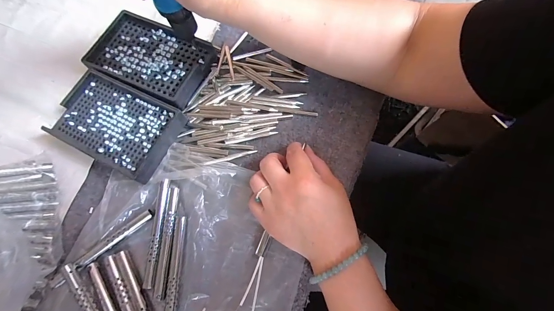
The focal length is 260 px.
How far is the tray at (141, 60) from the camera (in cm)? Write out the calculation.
Opposite edges: (103, 32), (205, 78)
Real size: about 14.0 cm
Size in pixels = sqrt((205 - 103)^2 + (78 - 32)^2) = 112 px
Depth = focal length * real size / size in pixels = 260 * 14.0 / 112 = 32.5 cm
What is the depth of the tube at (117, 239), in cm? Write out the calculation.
Opposite edges: (74, 267), (152, 210)
Real size: about 9.9 cm
Size in pixels = sqrt((152 - 74)^2 + (267 - 210)^2) = 97 px
Depth = focal length * real size / size in pixels = 260 * 9.9 / 97 = 26.5 cm
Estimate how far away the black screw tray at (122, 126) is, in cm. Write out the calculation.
Opposite edges: (64, 98), (167, 152)
Real size: about 13.4 cm
Size in pixels = sqrt((167 - 64)^2 + (152 - 98)^2) = 116 px
Depth = focal length * real size / size in pixels = 260 * 13.4 / 116 = 30.0 cm
